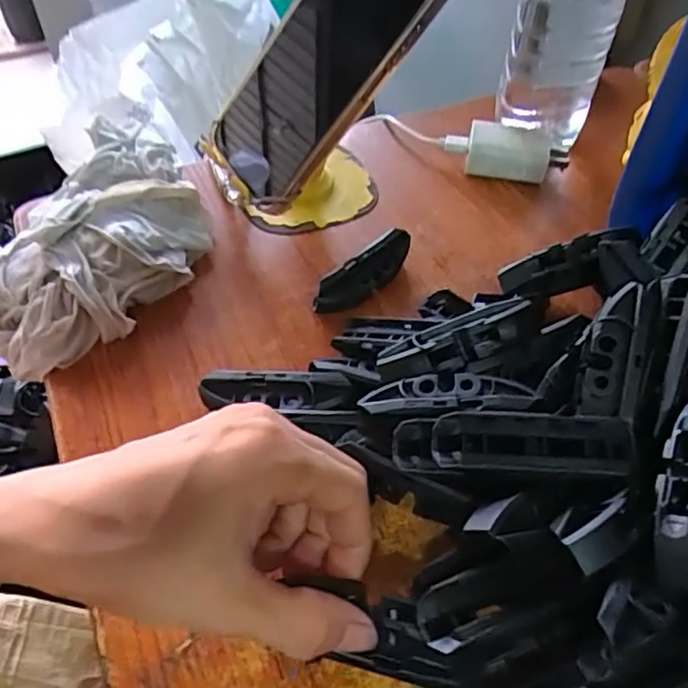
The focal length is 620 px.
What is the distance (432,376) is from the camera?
10.28 inches

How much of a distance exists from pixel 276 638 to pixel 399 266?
0.729 ft

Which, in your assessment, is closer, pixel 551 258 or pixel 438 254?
pixel 551 258

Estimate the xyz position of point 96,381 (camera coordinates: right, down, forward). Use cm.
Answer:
(-12.5, 1.9, 31.3)

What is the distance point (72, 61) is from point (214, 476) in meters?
0.58

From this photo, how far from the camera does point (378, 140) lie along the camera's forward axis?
45.3cm

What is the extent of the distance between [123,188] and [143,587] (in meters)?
0.25

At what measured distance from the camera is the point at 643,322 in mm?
249

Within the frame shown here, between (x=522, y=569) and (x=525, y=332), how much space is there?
0.10 meters

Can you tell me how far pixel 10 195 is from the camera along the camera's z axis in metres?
0.94

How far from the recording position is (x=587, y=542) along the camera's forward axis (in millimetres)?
204

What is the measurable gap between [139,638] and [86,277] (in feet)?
0.59

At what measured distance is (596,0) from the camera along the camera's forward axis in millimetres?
381

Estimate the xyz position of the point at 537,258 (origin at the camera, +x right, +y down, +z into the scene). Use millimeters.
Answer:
(101, -45, 326)

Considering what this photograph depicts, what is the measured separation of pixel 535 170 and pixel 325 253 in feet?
0.52

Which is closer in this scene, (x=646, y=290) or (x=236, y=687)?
(x=236, y=687)

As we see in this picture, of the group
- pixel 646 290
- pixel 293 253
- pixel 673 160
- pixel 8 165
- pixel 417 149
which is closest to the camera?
pixel 646 290

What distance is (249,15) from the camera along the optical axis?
74.3cm

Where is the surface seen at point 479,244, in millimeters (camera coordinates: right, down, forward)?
(84, -62, 387)

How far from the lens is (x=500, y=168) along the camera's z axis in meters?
0.42

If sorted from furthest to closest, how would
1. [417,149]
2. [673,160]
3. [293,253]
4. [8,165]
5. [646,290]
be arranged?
[8,165]
[417,149]
[293,253]
[673,160]
[646,290]

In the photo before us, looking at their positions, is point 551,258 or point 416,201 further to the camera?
point 416,201

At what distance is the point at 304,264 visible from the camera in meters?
0.38
